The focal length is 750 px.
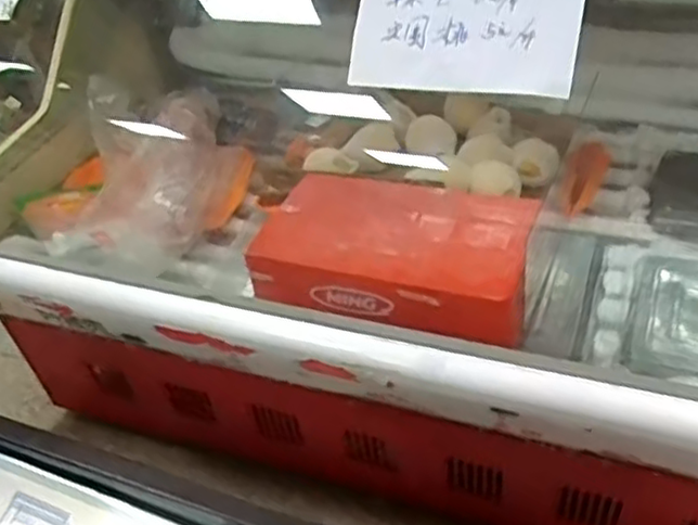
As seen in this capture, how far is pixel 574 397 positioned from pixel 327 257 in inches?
15.90

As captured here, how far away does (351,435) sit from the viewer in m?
1.396

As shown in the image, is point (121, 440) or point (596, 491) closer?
point (596, 491)

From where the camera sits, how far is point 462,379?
3.341ft

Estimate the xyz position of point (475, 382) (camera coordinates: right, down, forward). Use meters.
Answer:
(0.171, 0.162, 1.015)

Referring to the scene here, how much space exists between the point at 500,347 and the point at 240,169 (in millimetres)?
677

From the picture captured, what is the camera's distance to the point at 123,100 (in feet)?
4.969

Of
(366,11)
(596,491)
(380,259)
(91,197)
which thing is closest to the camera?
(366,11)

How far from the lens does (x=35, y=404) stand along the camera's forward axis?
5.652ft

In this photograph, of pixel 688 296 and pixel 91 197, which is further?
pixel 91 197

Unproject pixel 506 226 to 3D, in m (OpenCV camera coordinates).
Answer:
(0.255, -0.059, 1.210)

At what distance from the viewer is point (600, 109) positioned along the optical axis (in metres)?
1.537

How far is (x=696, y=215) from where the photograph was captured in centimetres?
129.2

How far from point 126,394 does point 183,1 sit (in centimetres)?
83.1

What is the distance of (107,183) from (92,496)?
809mm

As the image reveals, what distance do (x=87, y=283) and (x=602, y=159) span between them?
955 mm

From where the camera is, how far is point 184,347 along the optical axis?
3.887 ft

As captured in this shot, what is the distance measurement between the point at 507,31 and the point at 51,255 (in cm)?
83.5

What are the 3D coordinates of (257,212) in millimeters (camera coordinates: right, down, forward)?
(-172, -95, 1409)

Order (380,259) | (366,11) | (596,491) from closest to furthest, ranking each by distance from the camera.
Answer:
1. (366,11)
2. (380,259)
3. (596,491)

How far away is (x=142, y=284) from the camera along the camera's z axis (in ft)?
3.869

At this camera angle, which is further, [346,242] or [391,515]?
[391,515]

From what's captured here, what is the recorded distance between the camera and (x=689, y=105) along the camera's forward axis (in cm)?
148.2
